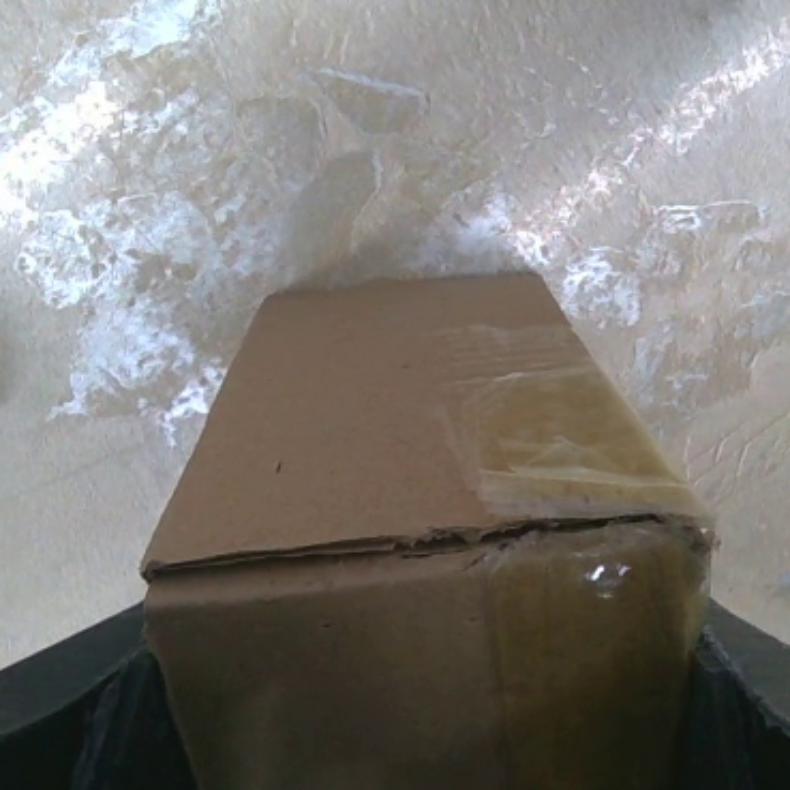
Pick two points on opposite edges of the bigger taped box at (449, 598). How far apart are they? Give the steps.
True size: about 5.9 cm
Edge pixels: (148, 598), (703, 598)
Size in pixels = 703 - 148 = 555 px
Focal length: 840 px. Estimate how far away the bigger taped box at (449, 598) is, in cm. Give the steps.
Depth = focal length * true size / size in pixels = 840 * 5.9 / 555 = 8.9 cm
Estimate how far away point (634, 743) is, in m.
0.099
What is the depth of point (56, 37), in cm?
15.1
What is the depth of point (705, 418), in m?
0.207
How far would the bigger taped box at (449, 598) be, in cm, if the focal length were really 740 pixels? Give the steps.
Depth = focal length * true size / size in pixels = 740 * 5.9 / 555 = 7.9 cm
